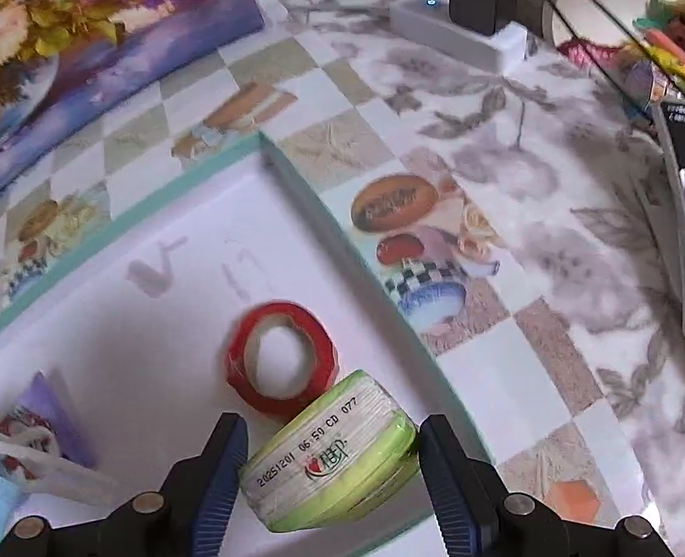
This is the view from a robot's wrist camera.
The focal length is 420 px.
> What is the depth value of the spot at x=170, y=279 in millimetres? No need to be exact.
244
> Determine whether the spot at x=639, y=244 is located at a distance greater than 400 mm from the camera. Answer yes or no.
No
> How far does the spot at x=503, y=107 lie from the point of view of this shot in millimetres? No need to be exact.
269
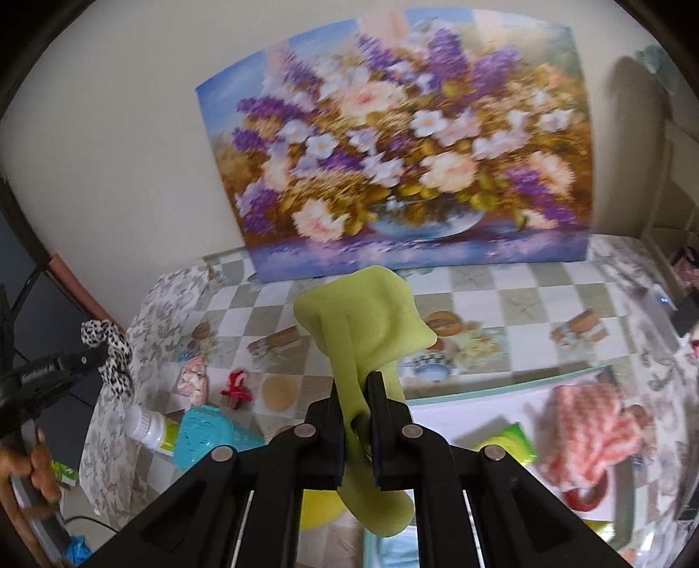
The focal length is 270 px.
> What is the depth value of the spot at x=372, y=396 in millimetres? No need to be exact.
98
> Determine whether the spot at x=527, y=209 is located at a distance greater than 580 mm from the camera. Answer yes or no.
No
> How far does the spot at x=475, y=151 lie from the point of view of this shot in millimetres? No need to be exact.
281
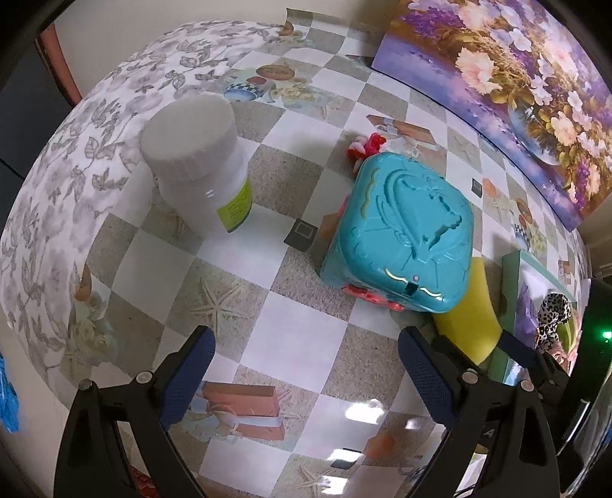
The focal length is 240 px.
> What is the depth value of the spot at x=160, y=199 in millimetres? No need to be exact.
179
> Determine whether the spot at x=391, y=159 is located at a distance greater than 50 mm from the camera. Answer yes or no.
Yes
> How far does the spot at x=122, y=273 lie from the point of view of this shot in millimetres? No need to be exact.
160
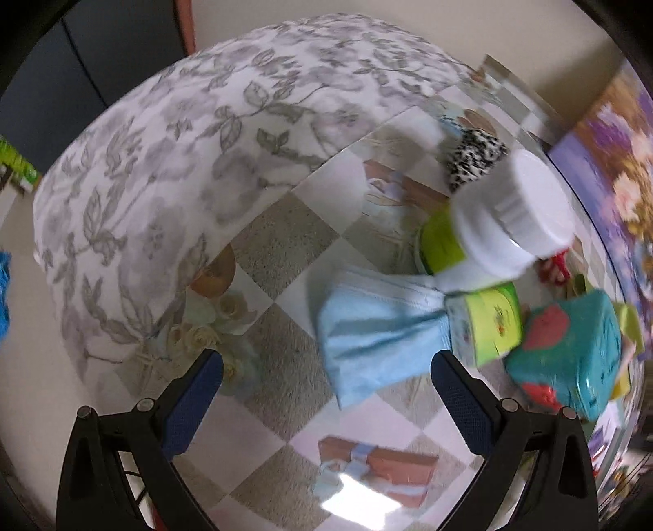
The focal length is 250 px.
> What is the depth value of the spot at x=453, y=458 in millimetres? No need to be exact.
136
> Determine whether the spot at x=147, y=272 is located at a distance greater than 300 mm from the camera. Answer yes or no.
No
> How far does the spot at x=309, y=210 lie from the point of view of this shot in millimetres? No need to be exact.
167
